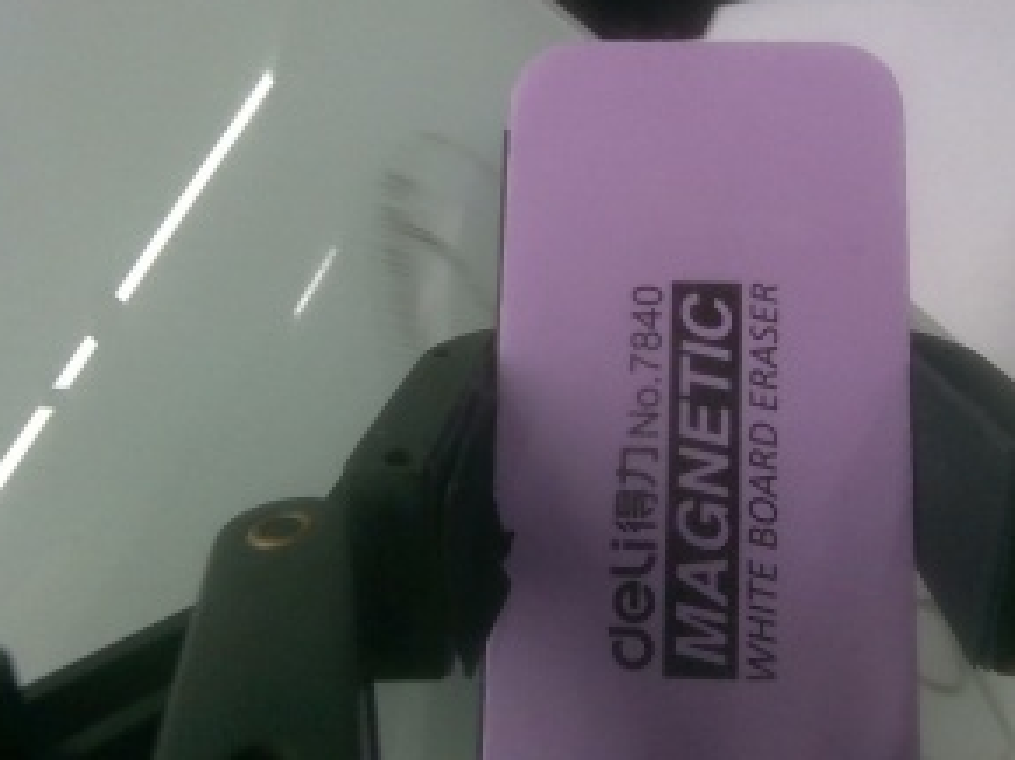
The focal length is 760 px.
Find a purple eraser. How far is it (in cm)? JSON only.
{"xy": [705, 635], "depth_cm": 7.7}
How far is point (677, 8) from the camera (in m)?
0.53
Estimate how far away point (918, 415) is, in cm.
8.0
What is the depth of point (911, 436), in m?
0.08
